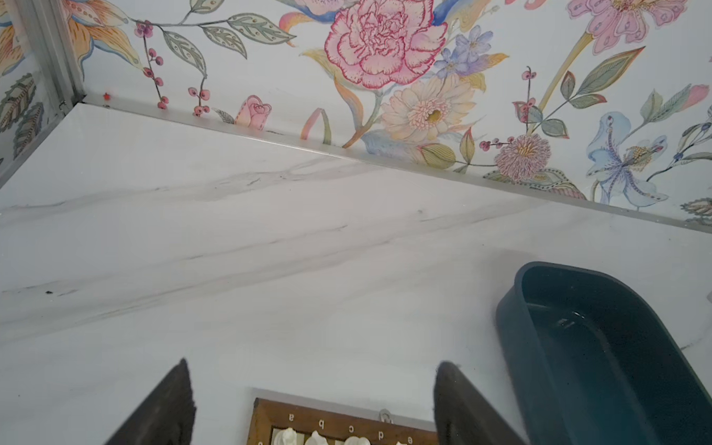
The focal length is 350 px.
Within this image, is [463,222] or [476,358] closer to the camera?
[476,358]

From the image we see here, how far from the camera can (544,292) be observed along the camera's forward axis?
0.457 metres

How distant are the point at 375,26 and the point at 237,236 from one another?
1.023 ft

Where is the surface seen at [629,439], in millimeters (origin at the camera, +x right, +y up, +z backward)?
(263, -195, -403)

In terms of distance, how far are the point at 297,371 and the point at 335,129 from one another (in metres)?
0.350

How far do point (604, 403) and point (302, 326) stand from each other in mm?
321

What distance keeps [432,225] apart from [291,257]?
0.206 meters

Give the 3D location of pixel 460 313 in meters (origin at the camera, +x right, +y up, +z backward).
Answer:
(0.116, -0.095, -0.434)

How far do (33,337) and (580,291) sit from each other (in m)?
0.565

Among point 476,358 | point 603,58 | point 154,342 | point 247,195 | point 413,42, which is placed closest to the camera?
point 154,342

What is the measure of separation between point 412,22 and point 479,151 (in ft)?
0.798

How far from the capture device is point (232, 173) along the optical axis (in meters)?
0.456

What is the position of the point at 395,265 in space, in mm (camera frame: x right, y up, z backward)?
(44, -46, -448)

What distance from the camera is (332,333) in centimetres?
37.2

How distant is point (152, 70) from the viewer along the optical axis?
1.541 feet

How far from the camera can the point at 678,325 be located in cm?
52.9

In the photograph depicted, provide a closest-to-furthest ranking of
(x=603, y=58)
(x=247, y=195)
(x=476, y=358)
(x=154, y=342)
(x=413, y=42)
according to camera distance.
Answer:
(x=154, y=342) → (x=476, y=358) → (x=247, y=195) → (x=413, y=42) → (x=603, y=58)

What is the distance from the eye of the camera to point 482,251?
0.505 m

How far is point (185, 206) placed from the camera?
0.404m

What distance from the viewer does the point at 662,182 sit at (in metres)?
0.686

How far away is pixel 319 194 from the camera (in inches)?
18.91

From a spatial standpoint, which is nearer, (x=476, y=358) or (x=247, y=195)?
(x=476, y=358)

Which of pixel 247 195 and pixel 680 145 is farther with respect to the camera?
pixel 680 145
